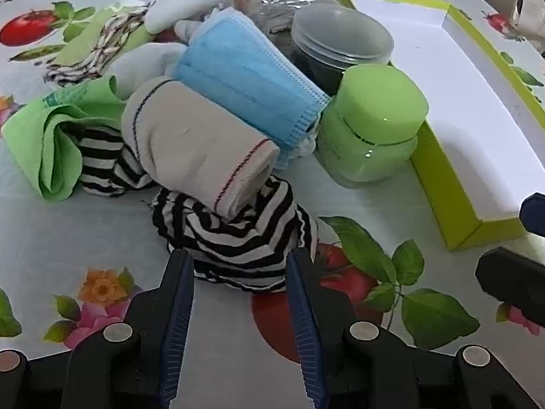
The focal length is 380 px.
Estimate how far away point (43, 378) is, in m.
0.066
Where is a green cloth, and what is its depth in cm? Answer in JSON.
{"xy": [54, 139], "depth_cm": 18.6}
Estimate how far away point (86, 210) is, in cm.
20.2
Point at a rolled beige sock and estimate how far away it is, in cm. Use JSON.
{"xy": [201, 145], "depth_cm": 16.9}
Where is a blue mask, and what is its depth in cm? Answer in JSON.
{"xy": [250, 78], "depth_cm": 20.7}
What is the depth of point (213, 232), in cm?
17.0
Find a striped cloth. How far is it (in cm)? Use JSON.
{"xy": [238, 231], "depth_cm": 17.3}
